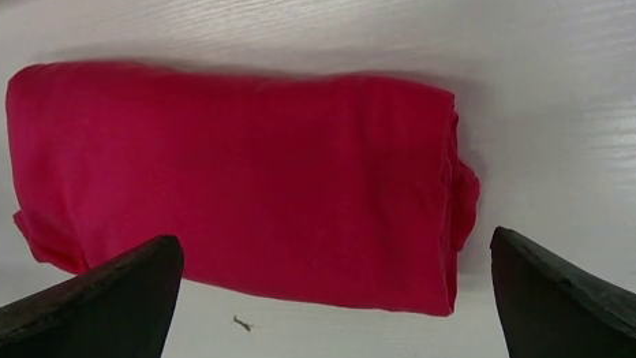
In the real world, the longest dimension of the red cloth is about 22.4 cm.
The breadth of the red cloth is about 9.7 cm.
